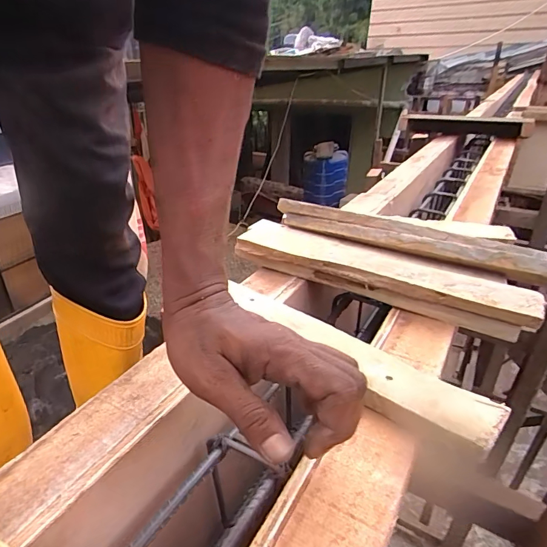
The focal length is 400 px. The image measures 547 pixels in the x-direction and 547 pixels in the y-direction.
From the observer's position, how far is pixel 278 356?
237 mm

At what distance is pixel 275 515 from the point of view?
25.0 centimetres

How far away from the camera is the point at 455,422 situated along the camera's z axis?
298 mm

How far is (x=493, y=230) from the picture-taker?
0.647 metres

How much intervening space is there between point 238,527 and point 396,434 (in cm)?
13.8

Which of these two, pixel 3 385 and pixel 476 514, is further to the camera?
pixel 476 514

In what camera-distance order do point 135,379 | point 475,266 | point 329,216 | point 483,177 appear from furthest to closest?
point 483,177
point 329,216
point 475,266
point 135,379

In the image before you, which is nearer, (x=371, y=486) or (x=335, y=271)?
(x=371, y=486)

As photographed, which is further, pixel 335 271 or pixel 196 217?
pixel 335 271

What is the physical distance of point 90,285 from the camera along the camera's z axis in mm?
404

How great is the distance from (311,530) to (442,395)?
148 millimetres

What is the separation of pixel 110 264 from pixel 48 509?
0.237 m

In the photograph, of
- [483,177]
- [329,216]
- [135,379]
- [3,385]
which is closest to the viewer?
[135,379]

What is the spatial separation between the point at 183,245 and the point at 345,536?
0.673 feet

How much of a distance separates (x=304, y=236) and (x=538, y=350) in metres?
0.849

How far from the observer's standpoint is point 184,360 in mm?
245

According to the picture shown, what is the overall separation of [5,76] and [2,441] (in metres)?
0.359

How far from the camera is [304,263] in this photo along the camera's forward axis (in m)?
0.509

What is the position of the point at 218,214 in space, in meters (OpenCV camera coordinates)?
(-0.038, -0.039, 0.272)

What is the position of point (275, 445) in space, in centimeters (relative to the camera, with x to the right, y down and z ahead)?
(0.1, 9.7, 22.4)

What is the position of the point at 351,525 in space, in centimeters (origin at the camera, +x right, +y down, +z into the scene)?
(4.7, 15.6, 24.6)

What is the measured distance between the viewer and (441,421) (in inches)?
11.83

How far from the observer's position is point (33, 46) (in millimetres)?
339
